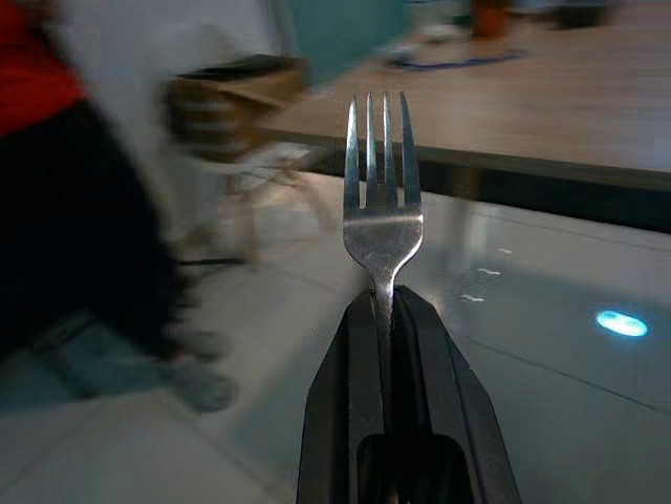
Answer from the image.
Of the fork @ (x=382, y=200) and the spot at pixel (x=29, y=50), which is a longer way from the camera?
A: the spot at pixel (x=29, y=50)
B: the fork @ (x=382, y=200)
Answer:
A
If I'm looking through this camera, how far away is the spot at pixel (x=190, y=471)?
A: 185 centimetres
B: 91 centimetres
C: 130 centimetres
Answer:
B
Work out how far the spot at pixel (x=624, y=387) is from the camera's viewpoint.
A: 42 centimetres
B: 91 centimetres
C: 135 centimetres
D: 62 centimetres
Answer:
B
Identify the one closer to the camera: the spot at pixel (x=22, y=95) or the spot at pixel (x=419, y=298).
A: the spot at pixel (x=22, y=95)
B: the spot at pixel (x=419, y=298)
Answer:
B
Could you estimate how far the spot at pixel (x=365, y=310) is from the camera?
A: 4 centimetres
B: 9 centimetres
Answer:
B
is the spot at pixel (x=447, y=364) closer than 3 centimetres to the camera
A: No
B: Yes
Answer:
A
